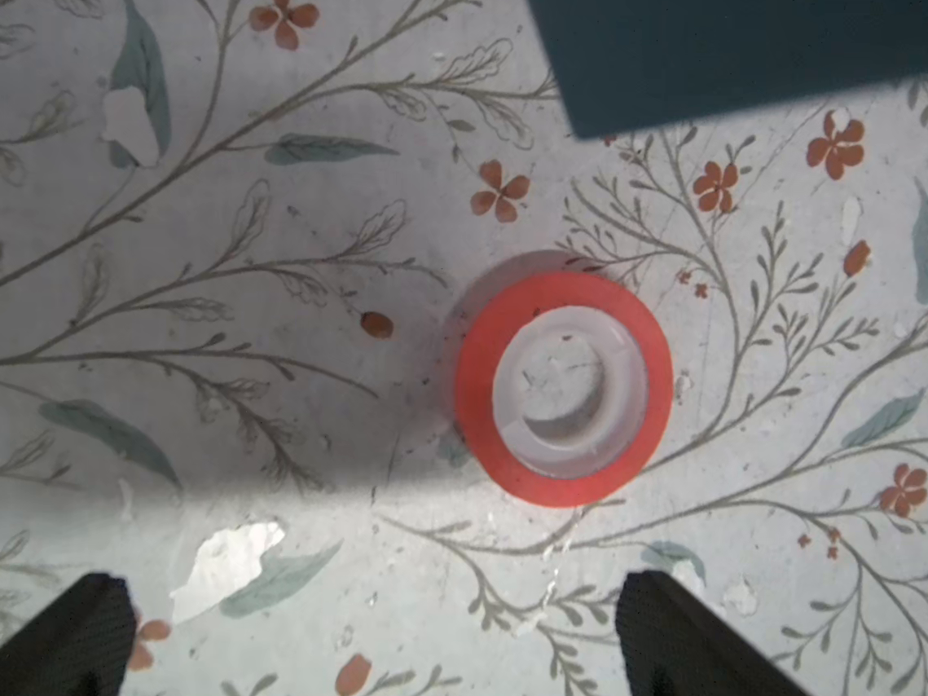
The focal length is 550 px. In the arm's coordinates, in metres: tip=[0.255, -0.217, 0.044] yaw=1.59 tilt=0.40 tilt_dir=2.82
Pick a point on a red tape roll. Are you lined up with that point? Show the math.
Red tape roll: at (549, 290)
Where the gripper would land: (367, 497)
Offset right in the picture: about 0.044 m
Offset up in the picture: about 0.047 m
Picture right, in the arm's axes = (cos(yaw), sin(yaw)) = (cos(1.59), sin(1.59)) = (-0.019, 1.000)
Picture up, in the arm's axes = (-sin(yaw), cos(yaw)) = (-1.000, -0.019)
Move = offset right * picture right + offset up * picture up = 0.044 * (-0.019, 1.000) + 0.047 * (-1.000, -0.019) = (-0.048, 0.043) m
Goal = tip + move = (0.255, -0.217) + (-0.048, 0.043) = (0.207, -0.174) m
Distance to move = sqrt((-0.048)^2 + 0.043^2) = 0.064 m
Lined up (within 0.02 m)? 0.064 >= 0.02, so no
